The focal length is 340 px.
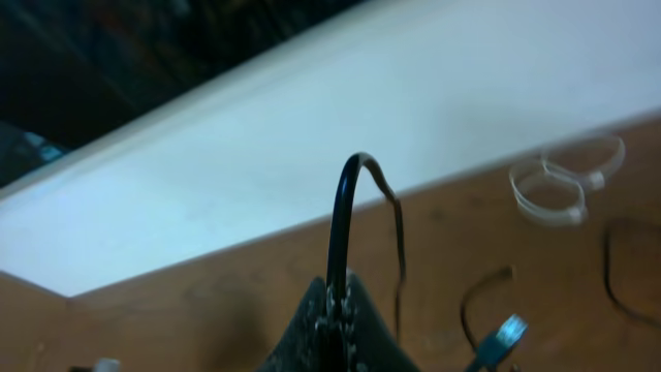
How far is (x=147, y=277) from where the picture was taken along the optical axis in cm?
96.4

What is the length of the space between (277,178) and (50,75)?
0.884m

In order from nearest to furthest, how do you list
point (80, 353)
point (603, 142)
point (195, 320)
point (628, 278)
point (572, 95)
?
point (628, 278) < point (572, 95) < point (603, 142) < point (195, 320) < point (80, 353)

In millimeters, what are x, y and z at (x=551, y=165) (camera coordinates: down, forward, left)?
(-36, 637, -428)

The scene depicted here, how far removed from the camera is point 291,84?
1.776 ft

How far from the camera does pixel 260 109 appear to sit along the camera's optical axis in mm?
572

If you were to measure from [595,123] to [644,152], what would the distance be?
3.47 inches

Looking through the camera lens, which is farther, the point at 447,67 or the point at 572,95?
the point at 572,95

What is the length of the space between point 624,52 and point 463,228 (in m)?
0.374

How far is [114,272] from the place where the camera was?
0.936 meters

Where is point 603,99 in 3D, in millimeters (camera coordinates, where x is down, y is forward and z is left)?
(-148, 581, -484)

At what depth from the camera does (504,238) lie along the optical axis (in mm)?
590

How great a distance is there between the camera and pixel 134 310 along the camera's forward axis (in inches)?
35.35

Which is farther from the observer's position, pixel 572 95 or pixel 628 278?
pixel 572 95

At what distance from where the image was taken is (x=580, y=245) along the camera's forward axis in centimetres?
52.8

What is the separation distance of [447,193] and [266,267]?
440 mm

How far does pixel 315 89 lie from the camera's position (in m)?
0.549
